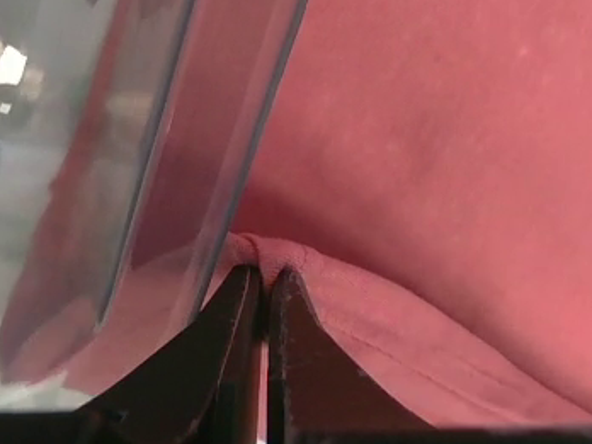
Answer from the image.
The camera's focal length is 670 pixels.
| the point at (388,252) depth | 23cm. |
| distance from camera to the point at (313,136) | 21cm. |
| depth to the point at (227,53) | 19cm. |
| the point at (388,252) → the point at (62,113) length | 12cm. |
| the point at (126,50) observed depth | 18cm. |
